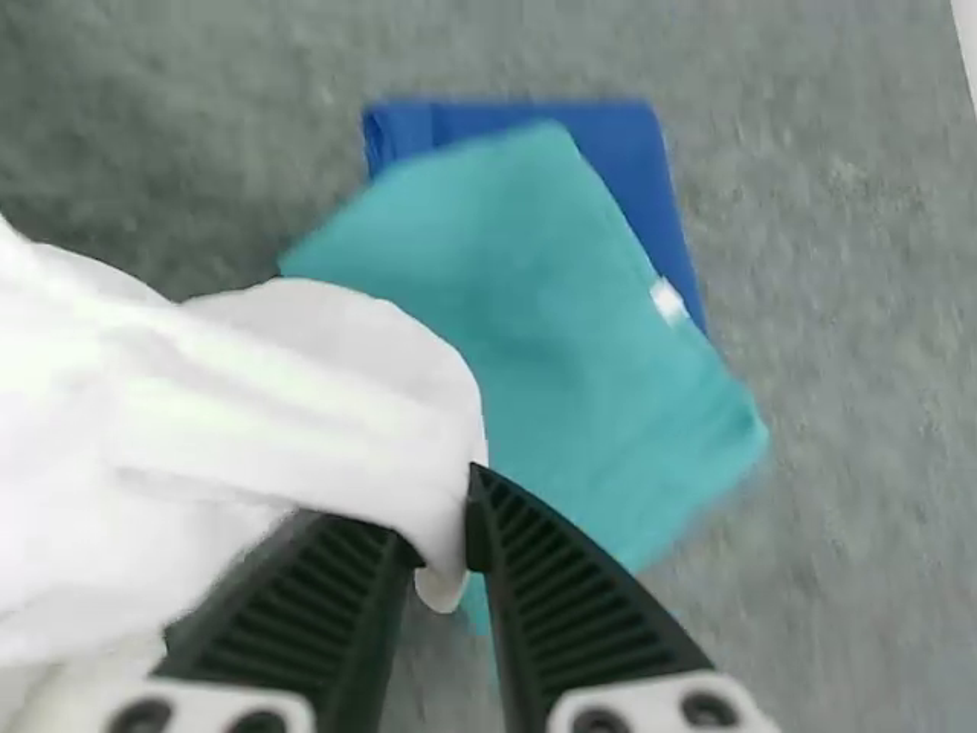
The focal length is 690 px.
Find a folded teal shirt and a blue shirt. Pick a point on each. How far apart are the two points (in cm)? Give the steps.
Folded teal shirt: pixel (565, 306), depth ~ 27.1 cm
Blue shirt: pixel (626, 151), depth ~ 31.5 cm
Gap in the image plane ~ 8.1 cm
Depth gap = 31.5 - 27.1 = 4.4 cm
Distance = sqrt(gap in the image plane**2 + depth gap**2) = sqrt(8.1**2 + 4.4**2) = 9.2 cm
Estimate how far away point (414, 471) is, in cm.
12.7
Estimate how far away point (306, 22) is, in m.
0.29
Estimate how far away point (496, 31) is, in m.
0.33
